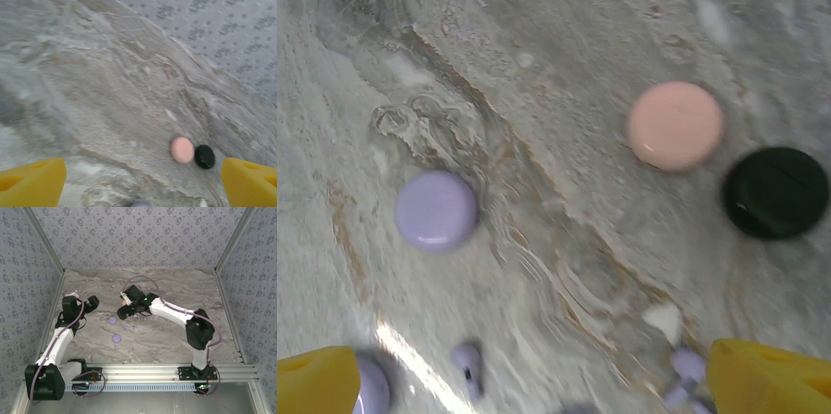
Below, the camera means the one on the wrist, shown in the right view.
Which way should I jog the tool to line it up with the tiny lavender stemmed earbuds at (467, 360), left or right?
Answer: left
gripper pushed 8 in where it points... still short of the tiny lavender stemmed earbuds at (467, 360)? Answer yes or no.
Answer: no
